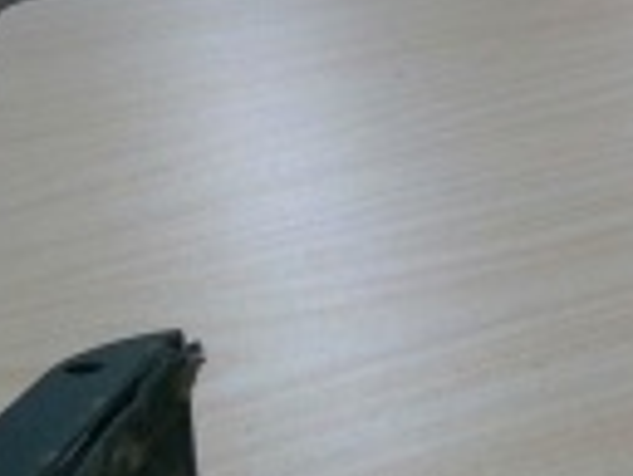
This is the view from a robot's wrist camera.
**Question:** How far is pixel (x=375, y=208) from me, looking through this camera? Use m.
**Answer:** 0.287 metres

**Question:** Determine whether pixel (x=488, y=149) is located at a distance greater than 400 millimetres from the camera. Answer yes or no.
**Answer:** No

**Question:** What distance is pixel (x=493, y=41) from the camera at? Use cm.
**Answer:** 38.6 centimetres

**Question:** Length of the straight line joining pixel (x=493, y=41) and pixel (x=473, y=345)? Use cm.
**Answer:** 19.0 centimetres

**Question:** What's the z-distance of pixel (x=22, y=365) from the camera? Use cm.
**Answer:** 24.9 centimetres

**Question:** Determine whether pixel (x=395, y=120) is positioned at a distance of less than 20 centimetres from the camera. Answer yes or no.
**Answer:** No

